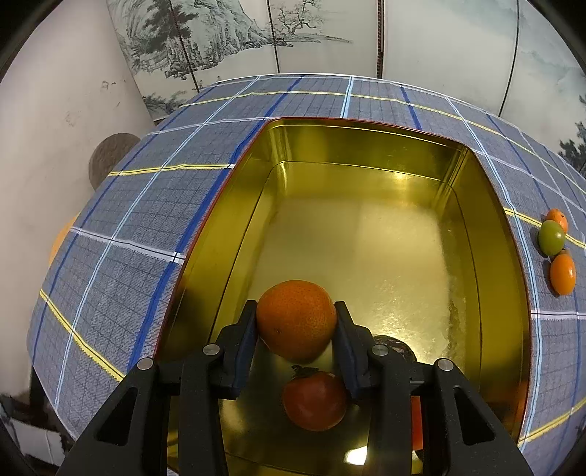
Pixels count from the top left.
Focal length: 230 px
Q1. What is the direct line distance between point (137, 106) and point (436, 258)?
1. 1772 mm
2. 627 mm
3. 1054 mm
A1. 1

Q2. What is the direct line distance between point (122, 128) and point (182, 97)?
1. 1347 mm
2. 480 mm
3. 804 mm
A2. 2

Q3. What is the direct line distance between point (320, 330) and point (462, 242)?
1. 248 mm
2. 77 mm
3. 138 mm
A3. 3

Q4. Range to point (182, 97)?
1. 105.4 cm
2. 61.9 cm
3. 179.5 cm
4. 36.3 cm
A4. 1

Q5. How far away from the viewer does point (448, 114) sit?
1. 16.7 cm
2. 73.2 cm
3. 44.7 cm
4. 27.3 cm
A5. 4

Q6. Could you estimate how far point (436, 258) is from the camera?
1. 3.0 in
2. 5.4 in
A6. 2

